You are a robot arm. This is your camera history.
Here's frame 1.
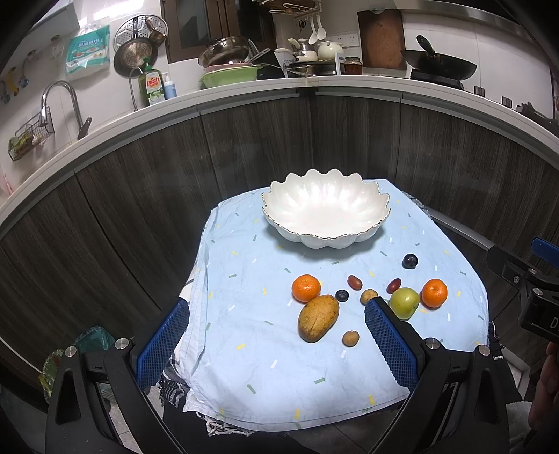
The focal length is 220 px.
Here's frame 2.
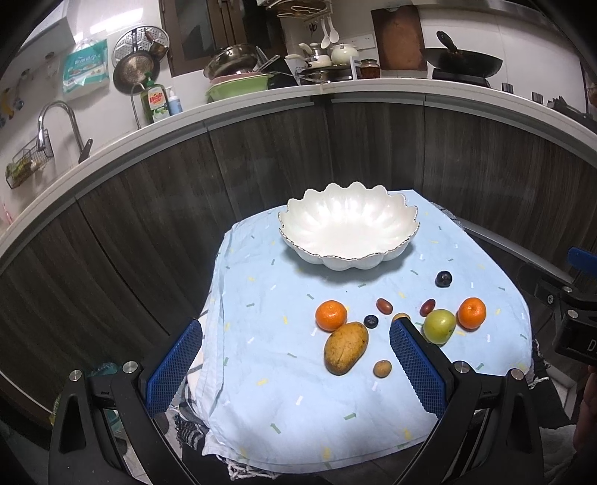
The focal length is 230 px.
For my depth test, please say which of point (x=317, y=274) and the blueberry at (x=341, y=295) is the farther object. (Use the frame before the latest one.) Point (x=317, y=274)
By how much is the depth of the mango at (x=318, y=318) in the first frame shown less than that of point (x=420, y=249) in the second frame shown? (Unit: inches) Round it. 5 inches
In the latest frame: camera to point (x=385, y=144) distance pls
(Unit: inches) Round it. About 24 inches
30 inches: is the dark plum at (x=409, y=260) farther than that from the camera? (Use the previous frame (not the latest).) Nope
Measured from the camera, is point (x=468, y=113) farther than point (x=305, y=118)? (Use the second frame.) Nope
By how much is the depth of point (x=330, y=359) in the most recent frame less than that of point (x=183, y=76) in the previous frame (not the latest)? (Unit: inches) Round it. 20 inches
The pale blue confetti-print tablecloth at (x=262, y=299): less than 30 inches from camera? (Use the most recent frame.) Yep
